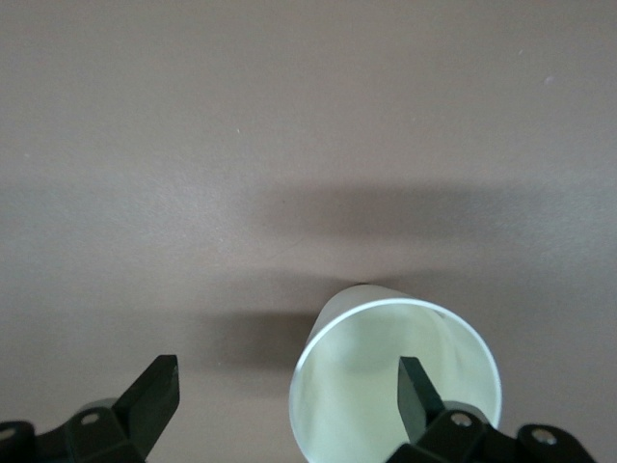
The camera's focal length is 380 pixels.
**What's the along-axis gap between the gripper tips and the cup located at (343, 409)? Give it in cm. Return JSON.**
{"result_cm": 1.7}

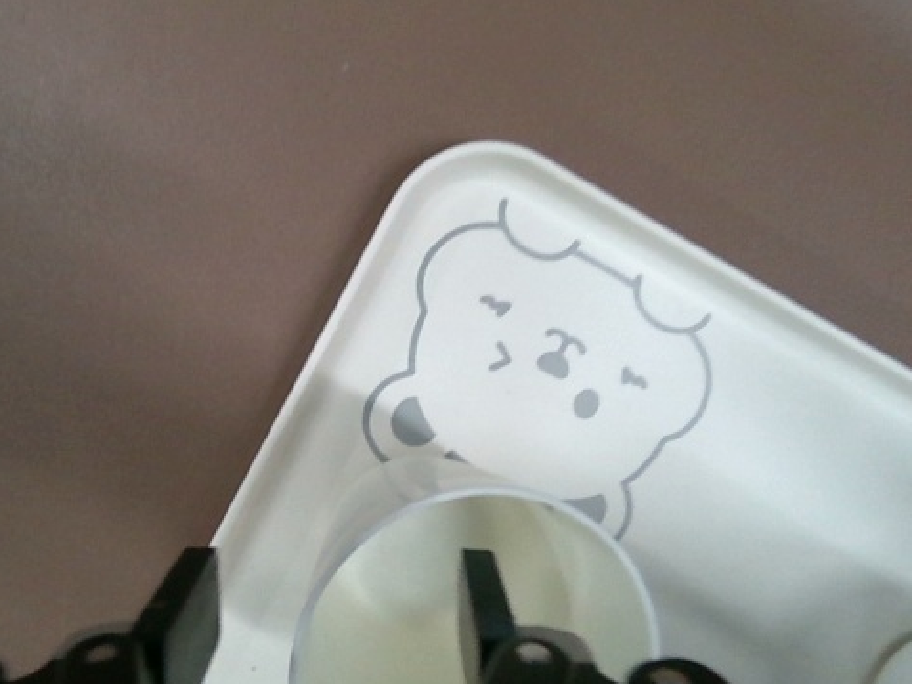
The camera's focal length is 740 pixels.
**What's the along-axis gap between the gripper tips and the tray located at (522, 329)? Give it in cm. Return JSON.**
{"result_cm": 7.2}

